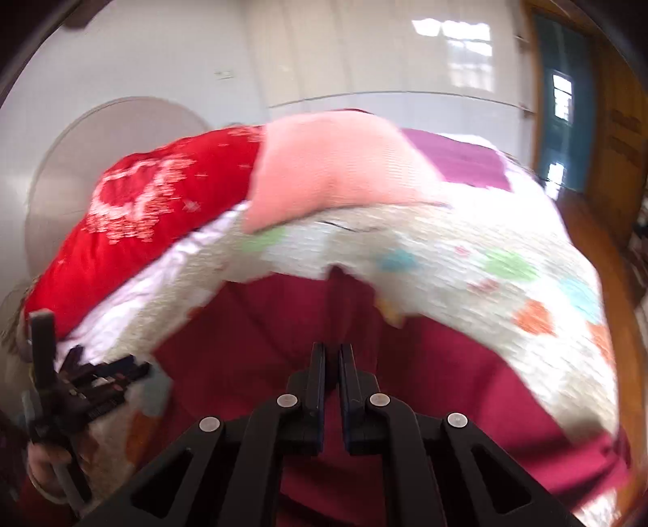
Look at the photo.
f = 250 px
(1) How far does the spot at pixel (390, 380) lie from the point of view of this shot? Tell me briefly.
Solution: Somewhere near 22.2 centimeters.
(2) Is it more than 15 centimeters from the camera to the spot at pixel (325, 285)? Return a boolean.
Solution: True
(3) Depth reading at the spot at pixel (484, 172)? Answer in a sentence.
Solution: It's roughly 50.4 centimeters from the lens.
